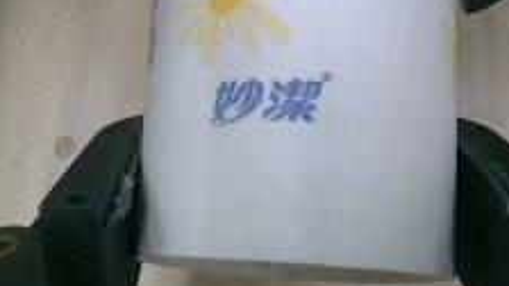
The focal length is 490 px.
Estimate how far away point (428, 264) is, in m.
0.064
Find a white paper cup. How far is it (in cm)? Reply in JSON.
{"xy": [301, 125], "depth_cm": 5.9}
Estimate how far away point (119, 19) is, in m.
0.161
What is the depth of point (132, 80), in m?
0.153
